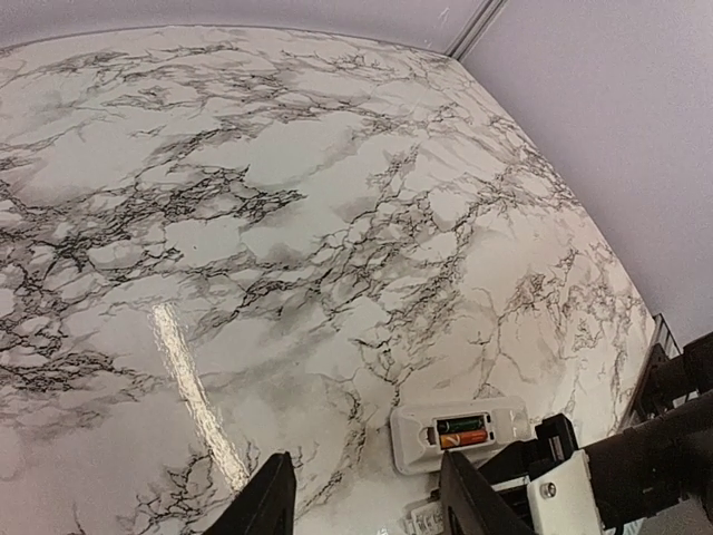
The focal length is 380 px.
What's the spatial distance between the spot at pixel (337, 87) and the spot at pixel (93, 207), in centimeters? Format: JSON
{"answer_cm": 33.3}
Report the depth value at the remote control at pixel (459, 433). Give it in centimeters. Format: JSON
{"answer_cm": 24.5}
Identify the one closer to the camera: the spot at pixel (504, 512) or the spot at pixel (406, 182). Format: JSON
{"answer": "spot at pixel (504, 512)"}
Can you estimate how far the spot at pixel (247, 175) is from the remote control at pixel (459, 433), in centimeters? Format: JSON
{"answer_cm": 26.4}
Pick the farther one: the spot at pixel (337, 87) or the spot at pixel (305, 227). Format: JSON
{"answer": "spot at pixel (337, 87)"}
